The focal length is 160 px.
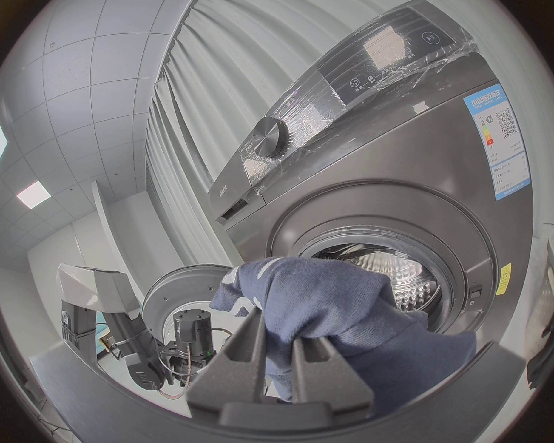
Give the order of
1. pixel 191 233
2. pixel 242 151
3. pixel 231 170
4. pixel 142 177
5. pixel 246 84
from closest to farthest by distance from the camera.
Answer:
pixel 242 151 < pixel 231 170 < pixel 246 84 < pixel 191 233 < pixel 142 177

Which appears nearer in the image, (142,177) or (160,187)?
(160,187)

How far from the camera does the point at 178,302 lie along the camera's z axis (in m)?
0.316

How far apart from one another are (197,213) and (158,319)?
1228 millimetres

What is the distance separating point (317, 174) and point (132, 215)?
463.8cm

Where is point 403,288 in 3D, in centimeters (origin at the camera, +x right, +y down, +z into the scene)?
(43.3, 23.1, 41.4)

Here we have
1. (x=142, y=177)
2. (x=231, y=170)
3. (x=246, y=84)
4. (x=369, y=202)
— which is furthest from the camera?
(x=142, y=177)

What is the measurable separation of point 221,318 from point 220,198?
29.2 centimetres

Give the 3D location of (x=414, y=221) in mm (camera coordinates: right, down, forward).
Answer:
(169, 0, 153)

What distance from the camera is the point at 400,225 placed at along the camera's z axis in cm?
16.7

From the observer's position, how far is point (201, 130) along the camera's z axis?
1.096 meters

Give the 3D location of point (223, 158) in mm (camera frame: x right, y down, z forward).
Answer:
(-400, -473, 1079)

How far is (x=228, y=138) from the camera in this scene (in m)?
0.978

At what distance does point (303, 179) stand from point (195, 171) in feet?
4.622

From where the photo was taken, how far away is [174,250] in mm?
3393

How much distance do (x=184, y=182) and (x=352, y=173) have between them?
5.040 feet

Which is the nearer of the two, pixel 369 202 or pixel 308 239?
pixel 369 202

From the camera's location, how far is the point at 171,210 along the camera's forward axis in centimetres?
198.5

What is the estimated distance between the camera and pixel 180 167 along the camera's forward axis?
128.2 cm

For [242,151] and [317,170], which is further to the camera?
[242,151]

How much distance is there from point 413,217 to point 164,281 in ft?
1.625

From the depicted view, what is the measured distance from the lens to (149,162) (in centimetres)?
210.7

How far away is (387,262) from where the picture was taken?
464mm
